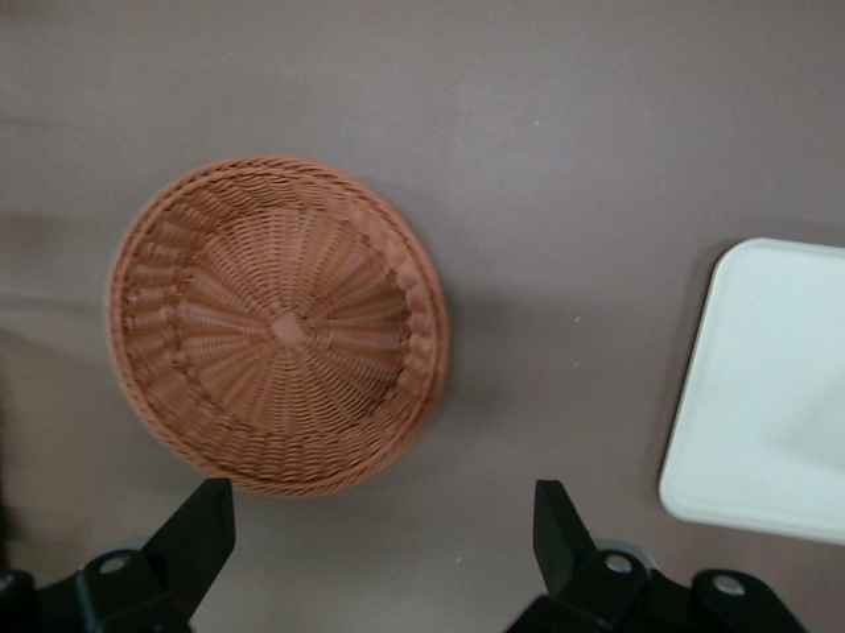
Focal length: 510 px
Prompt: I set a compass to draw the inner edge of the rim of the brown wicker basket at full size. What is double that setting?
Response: 10.7 inches

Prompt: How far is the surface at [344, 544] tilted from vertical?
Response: 90°

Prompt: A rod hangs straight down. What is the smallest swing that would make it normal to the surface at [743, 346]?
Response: 1°

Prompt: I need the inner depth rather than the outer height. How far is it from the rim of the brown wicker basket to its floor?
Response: 1.8 inches

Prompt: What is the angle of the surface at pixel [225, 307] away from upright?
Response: 88°

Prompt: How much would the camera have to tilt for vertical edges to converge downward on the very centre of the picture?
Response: 13°

